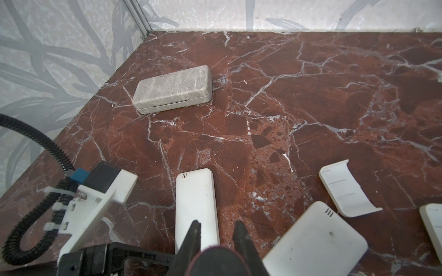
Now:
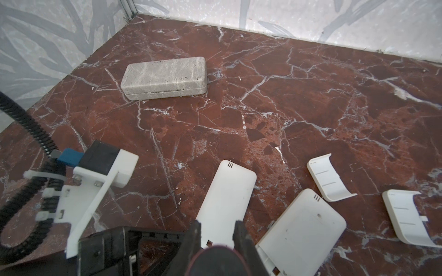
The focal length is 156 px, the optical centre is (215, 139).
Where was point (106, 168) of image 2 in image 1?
[106, 186]
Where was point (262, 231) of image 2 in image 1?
[266, 248]
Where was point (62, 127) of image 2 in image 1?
[88, 142]
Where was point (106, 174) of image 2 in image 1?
[104, 192]
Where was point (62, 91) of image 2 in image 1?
[89, 110]
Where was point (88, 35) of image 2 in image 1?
[111, 58]
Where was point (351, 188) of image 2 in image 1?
[377, 201]
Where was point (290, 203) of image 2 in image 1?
[298, 217]
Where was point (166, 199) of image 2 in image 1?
[170, 209]
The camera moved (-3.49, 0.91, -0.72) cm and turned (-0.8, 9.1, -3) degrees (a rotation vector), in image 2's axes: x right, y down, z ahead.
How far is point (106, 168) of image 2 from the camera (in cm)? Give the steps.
In image 1: (106, 186)
Lens distortion: small
Corrected for the turn = (106, 186) rotated by (0.8, -9.1, 3) degrees = (62, 183)
Disparity in x = 62 - 106 = -44 px
Pixels from centre = 62 - 215 = -153 px
Depth = (focal length · move right - pixels from centre · move ahead) / disparity = (156 · (-3.49) - (-153) · (-0.72)) / (-44) = (-544.44 - 110.16) / (-44) = -654.6 / (-44) = 14.9 cm
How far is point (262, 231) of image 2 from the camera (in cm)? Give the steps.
In image 1: (266, 248)
Lens distortion: small, but non-square pixels can throw off triangulation
Depth ≈ 19.5 cm
